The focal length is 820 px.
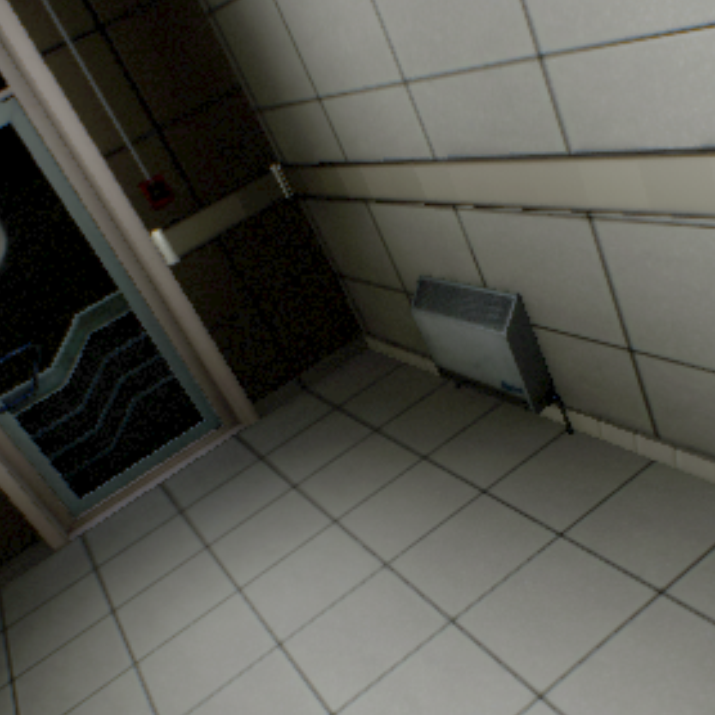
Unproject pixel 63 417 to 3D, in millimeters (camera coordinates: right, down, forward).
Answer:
(-1583, 361, 4672)

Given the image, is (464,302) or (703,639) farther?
(464,302)

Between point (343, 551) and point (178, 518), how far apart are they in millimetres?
1275

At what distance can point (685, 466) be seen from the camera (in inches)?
110

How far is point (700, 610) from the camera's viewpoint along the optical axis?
2249 mm

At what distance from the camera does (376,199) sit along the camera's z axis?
3801 millimetres

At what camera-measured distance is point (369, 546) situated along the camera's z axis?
3.30 meters

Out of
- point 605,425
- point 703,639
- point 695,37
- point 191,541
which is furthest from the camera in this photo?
point 191,541

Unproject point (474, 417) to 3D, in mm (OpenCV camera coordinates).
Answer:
(564, 298, 3837)

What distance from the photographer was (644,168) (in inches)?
86.7

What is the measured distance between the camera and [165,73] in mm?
4475

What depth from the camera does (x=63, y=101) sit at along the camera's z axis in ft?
14.1

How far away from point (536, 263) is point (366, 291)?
71.3 inches

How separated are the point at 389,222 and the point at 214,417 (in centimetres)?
178

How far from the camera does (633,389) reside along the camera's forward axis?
2.87 m

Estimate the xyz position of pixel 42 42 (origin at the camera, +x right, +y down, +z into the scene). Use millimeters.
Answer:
(-1437, -1428, 4237)

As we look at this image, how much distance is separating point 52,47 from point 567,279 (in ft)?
9.17

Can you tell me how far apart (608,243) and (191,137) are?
2.68 meters

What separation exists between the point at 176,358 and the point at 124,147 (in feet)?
3.74

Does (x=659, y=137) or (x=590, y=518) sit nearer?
(x=659, y=137)

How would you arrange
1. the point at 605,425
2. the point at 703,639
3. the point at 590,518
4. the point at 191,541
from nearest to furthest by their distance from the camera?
the point at 703,639 < the point at 590,518 < the point at 605,425 < the point at 191,541

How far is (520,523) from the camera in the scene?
299 cm

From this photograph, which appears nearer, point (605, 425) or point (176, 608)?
point (605, 425)
